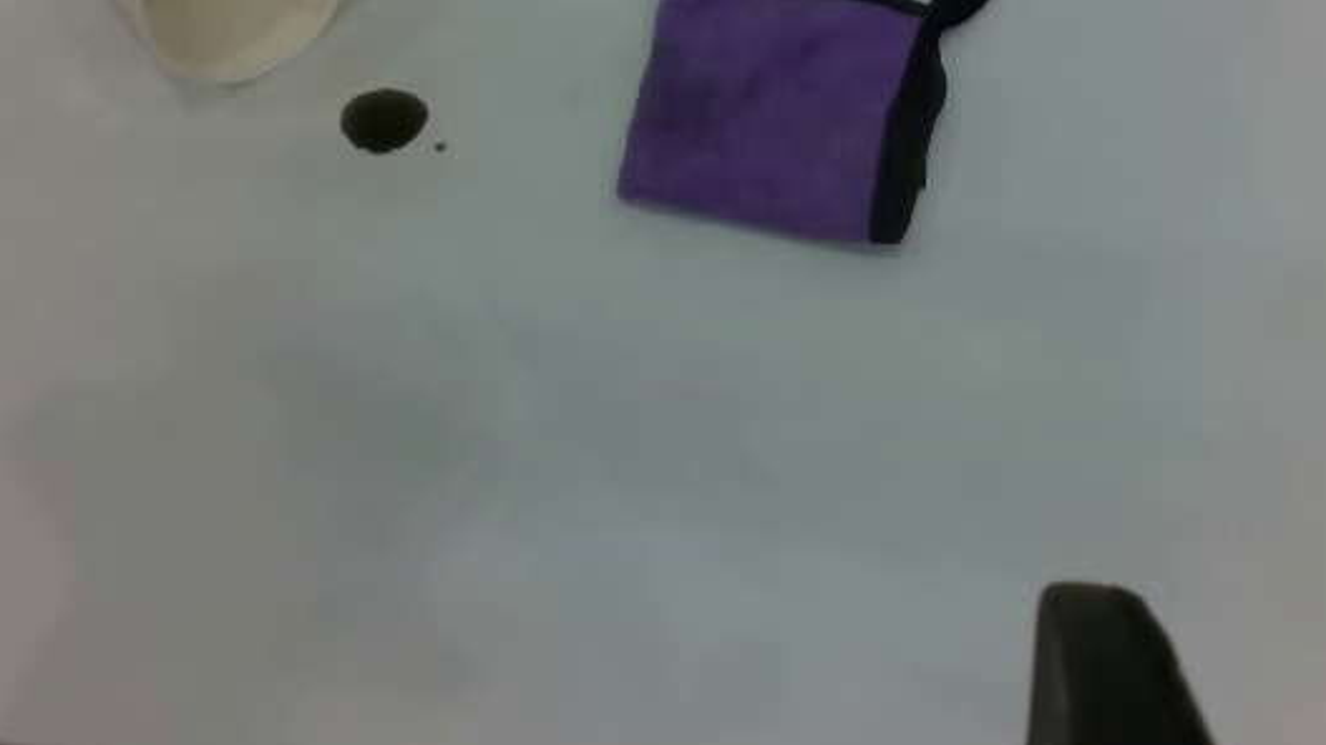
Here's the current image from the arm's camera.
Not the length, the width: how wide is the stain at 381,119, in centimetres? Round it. That'd be about 3 centimetres.
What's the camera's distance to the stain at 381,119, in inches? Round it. Approximately 24 inches.
